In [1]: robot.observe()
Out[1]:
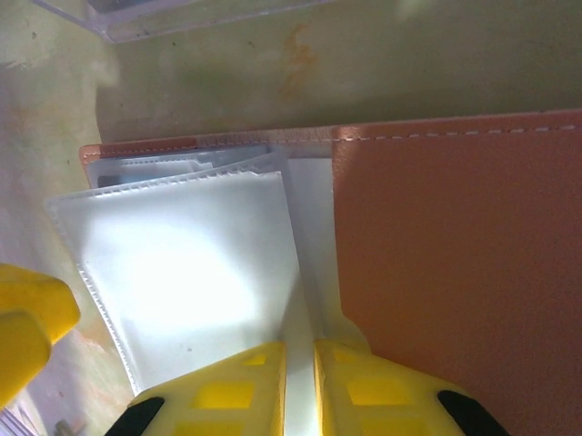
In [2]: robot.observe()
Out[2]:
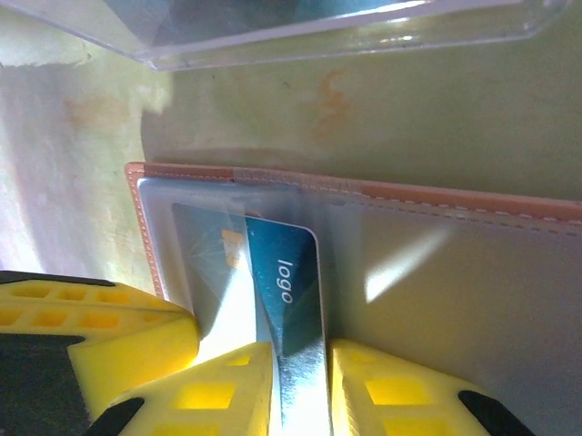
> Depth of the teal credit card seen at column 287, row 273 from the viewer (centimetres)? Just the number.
8.3
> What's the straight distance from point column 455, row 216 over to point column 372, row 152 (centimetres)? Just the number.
2.1
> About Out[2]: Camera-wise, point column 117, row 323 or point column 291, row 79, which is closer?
point column 291, row 79
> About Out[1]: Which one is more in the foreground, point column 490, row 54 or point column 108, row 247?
point column 490, row 54
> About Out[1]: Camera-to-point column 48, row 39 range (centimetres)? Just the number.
12.6
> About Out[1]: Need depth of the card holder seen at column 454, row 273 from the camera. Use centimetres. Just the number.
7.1
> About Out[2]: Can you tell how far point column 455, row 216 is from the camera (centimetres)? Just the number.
6.6
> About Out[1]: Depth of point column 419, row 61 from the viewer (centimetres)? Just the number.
6.3
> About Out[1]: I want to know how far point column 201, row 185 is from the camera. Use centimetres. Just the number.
9.1
